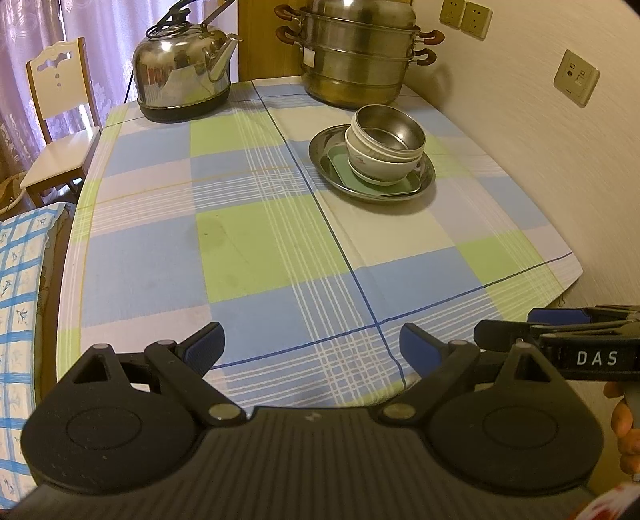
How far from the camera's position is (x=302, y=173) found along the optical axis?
47.6 centimetres

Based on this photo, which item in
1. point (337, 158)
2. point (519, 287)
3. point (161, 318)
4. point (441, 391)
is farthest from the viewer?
point (337, 158)

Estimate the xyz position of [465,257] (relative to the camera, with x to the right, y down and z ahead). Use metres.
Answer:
(0.225, 0.011, 0.395)

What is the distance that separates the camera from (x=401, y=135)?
1.451 ft

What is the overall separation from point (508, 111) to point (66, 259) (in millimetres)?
878

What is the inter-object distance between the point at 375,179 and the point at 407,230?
0.093m

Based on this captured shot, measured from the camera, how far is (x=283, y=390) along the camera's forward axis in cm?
26.9

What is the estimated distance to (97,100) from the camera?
1.141 meters

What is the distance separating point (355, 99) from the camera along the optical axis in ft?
1.975

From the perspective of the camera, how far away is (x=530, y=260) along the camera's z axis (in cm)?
40.3

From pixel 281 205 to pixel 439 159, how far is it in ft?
1.149

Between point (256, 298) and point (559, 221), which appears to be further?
point (559, 221)

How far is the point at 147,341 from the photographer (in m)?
0.279

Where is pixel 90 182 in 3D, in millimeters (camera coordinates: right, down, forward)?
(-405, -124, 418)

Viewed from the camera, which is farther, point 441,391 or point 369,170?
point 369,170

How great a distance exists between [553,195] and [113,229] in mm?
800

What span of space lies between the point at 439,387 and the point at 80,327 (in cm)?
37.9

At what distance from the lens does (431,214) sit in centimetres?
44.3

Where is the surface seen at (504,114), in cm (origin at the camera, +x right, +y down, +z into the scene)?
(43.7, -30.9, 51.6)

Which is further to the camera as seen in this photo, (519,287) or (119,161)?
(119,161)

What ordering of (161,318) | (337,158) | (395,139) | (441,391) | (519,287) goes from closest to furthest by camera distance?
(441,391) < (161,318) < (519,287) < (395,139) < (337,158)

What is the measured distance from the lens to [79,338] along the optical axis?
0.260 m

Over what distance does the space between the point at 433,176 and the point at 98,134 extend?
5.102ft
